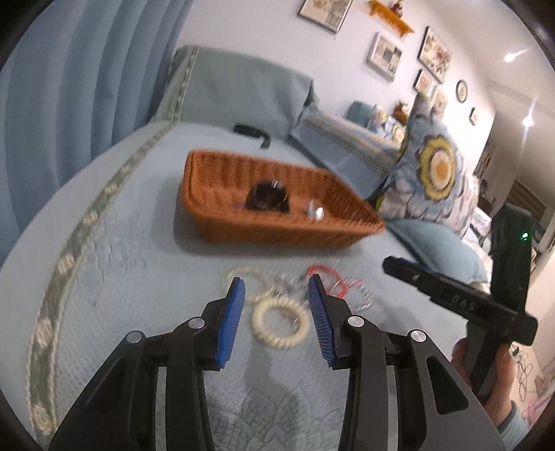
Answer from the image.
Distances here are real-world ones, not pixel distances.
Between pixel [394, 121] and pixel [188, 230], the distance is 1507mm.
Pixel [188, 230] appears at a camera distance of 251mm.
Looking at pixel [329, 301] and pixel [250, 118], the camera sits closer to pixel [329, 301].
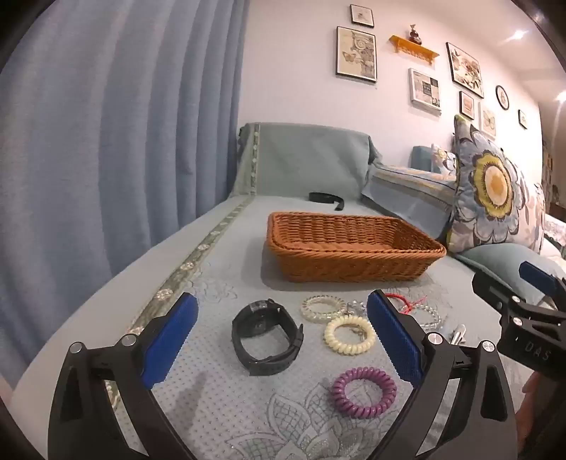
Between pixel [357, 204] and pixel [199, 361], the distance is 1080mm.
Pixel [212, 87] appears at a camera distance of 726mm.
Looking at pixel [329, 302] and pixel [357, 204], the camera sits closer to pixel [329, 302].
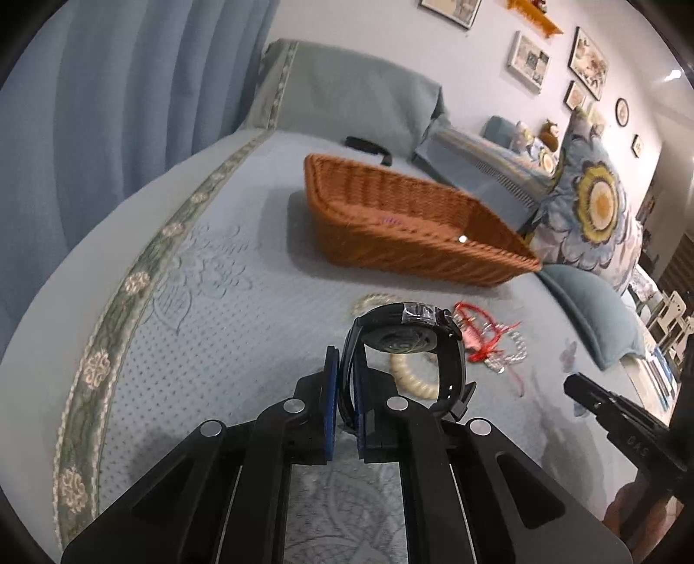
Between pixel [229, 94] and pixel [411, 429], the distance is 1106mm.
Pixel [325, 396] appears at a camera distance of 82mm.
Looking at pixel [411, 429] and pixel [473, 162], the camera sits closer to pixel [411, 429].
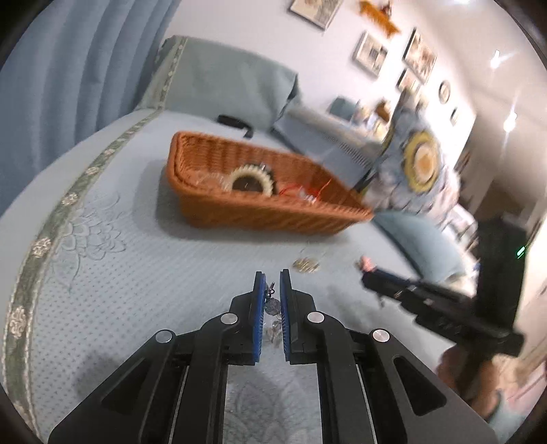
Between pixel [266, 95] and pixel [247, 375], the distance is 1208mm.
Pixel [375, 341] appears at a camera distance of 60mm.
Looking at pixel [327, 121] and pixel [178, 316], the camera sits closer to pixel [178, 316].
